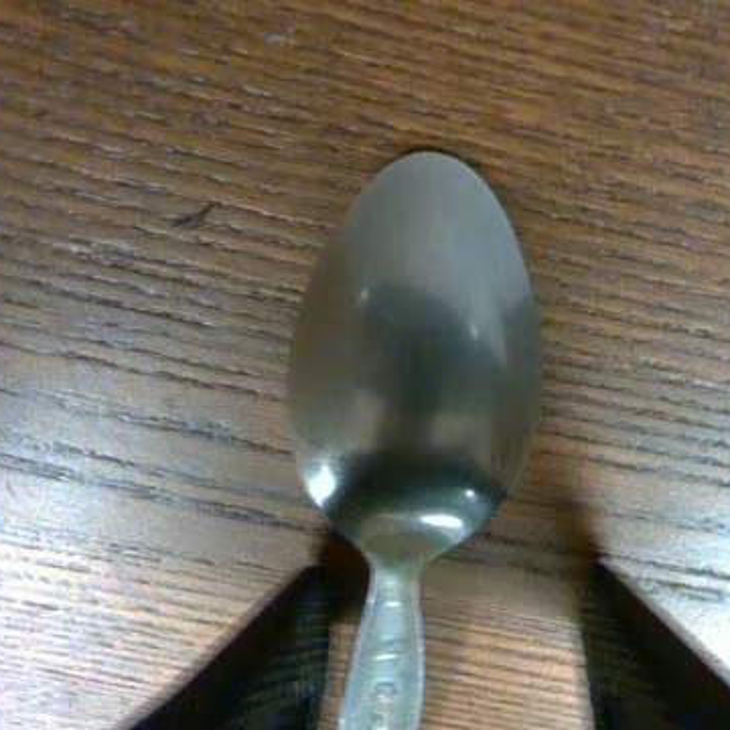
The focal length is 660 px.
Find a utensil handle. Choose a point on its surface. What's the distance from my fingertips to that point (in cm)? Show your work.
Where the fingertips would meet: at (454, 599), depth: about 9.5 cm
Utensil handle: at (384, 686), depth: about 9.7 cm
Forward = object depth - fingertip depth = 9.7 - 9.5 = 0.2 cm
Right of the fingertips: about -1.0 cm
Down from the fingertips: about 1.4 cm
Straight-line distance = sqrt(forward^2 + right^2 + down^2) = sqrt(0.2^2 + (-1.0)^2 + 1.4^2) = 1.7 cm
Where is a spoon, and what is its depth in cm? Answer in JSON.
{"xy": [414, 343], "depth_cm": 7.5}
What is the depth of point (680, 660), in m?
0.07
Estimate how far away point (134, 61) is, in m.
0.07
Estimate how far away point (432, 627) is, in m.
0.10
